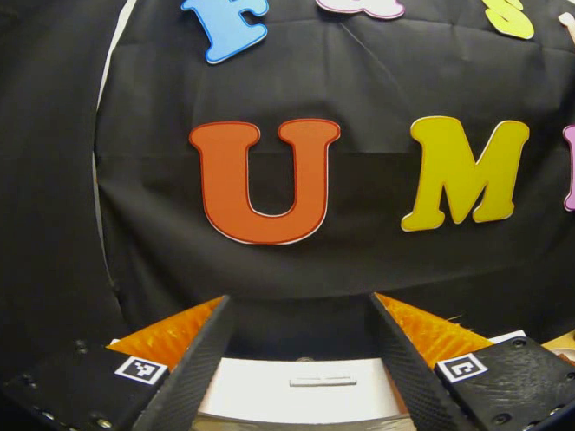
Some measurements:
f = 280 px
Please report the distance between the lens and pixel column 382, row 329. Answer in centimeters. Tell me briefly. Estimated at 11.9 centimeters.
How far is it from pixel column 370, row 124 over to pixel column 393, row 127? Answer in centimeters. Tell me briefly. Estimated: 4.6 centimeters.
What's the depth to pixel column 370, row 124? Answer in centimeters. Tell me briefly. 48.7 centimeters from the camera.
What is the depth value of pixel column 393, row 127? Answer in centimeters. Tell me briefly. Estimated at 48.2 centimeters.
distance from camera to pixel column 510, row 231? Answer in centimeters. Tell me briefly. Depth: 50.3 centimeters.
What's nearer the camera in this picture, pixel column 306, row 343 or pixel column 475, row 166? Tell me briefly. Going with pixel column 475, row 166.
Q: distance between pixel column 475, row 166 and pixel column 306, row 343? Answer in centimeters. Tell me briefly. 57.6 centimeters or so.
